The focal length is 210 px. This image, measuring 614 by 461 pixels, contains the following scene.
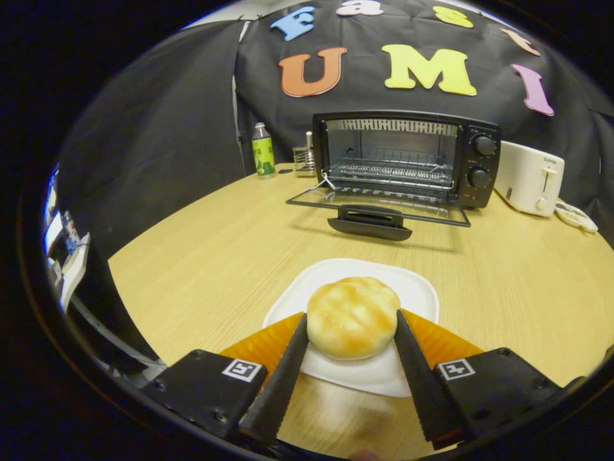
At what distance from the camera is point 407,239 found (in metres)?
0.245

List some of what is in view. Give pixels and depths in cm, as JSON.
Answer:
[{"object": "wooden bench", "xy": [206, 256], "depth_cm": 30.0}]

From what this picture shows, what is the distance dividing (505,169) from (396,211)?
36.2cm

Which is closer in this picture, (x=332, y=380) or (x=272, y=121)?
(x=332, y=380)

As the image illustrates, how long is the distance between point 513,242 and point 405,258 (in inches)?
8.15

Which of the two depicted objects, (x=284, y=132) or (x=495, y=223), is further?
(x=284, y=132)

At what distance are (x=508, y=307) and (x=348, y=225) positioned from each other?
0.788 ft

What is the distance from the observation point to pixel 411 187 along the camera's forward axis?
0.351 metres

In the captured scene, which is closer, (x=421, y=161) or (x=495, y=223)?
(x=495, y=223)

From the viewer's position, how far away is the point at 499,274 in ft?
0.544

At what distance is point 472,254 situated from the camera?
0.208 m

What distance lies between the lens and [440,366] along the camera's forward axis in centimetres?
5.3

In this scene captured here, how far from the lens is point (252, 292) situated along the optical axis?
22.3 centimetres

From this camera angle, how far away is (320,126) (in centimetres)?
34.9

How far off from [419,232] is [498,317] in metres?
0.183

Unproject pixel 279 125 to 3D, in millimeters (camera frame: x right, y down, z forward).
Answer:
(-148, -528, 796)

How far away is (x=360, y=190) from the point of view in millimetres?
392

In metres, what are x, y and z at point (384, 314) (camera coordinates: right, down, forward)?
(0.048, 0.064, 0.118)
